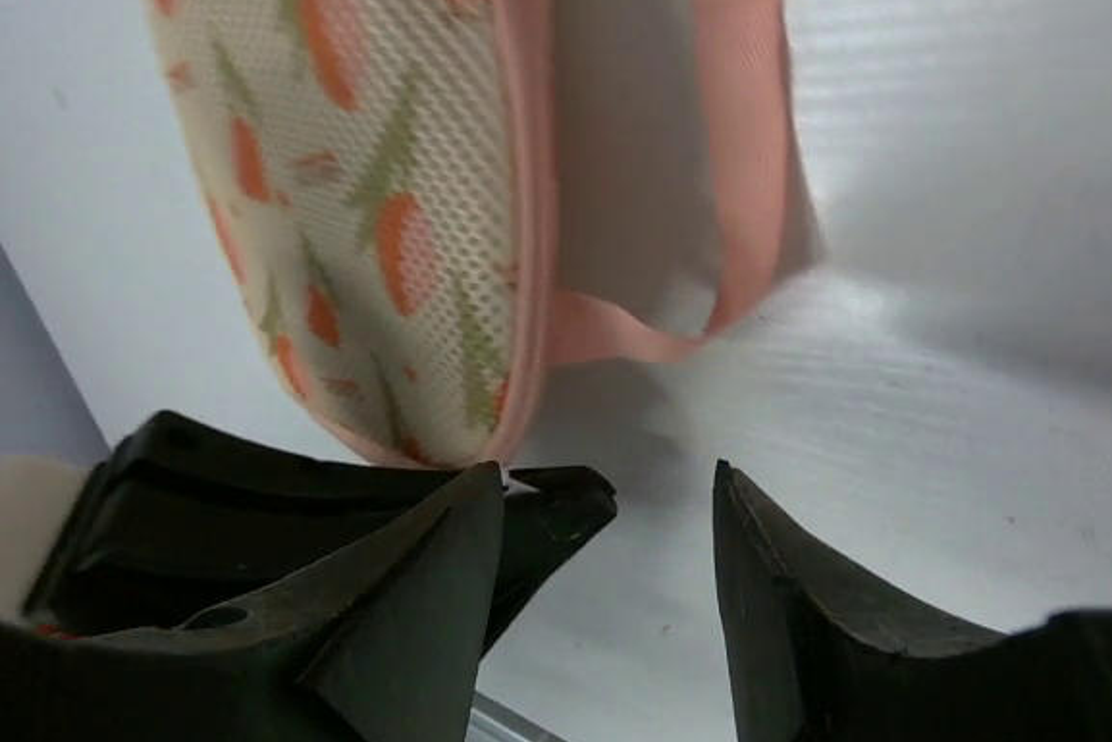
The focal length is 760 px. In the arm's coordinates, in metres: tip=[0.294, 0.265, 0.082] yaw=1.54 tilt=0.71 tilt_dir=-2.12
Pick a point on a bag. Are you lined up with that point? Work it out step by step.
Bag: pixel (361, 74)
Spot straight below the gripper: (772, 349)
Offset right in the picture ≈ -0.087 m
Offset up in the picture ≈ 0.065 m
Picture right, in the arm's axes = (cos(yaw), sin(yaw)) = (cos(1.54), sin(1.54)) = (0.031, 1.000)
Picture up, in the arm's axes = (-sin(yaw), cos(yaw)) = (-1.000, 0.031)
Move = offset right * picture right + offset up * picture up = -0.087 * (0.031, 1.000) + 0.065 * (-1.000, 0.031) = (-0.068, -0.085) m
Target = tip + move = (0.294, 0.265) + (-0.068, -0.085) = (0.226, 0.180) m
Distance to move = sqrt((-0.068)^2 + (-0.085)^2) = 0.109 m
Lined up (within 0.02 m)? 0.109 >= 0.02, so no
